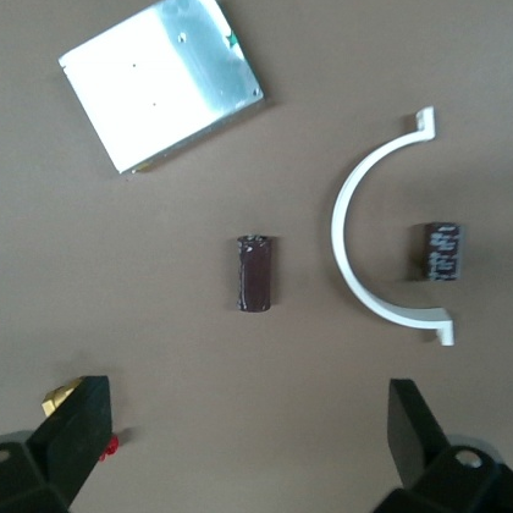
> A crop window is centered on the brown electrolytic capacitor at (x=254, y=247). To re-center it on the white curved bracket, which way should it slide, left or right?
right
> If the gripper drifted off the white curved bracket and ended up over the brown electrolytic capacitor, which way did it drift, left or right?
left
